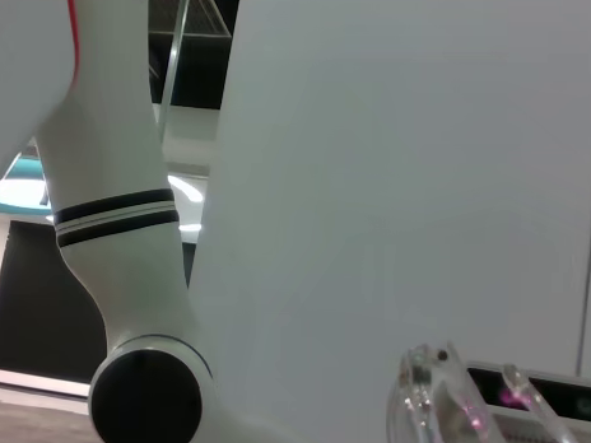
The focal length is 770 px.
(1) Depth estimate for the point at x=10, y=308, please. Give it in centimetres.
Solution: 536.4 centimetres
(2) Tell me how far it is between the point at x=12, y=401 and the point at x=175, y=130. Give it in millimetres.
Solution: 2678 millimetres
